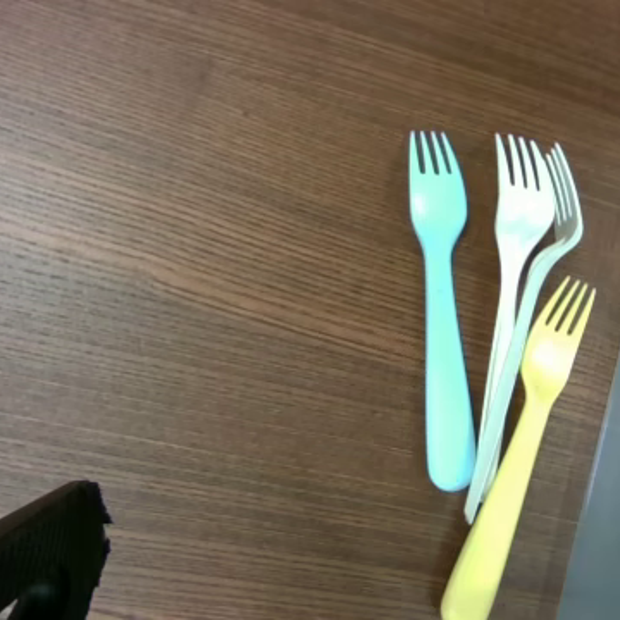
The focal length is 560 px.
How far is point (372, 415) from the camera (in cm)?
23.9
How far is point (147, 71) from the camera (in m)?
0.230
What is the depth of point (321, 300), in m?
0.238
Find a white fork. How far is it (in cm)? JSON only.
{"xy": [567, 204], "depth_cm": 25.0}
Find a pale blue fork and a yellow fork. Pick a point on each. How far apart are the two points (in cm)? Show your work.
Pale blue fork: at (436, 188), depth: about 24.2 cm
Yellow fork: at (558, 324), depth: about 25.8 cm
Difference across the image: about 8.3 cm
Depth difference = 25.8 - 24.2 = 1.6 cm
Straight-line distance = sqrt(difference across the image^2 + depth difference^2) = sqrt(8.3^2 + 1.6^2) = 8.5 cm
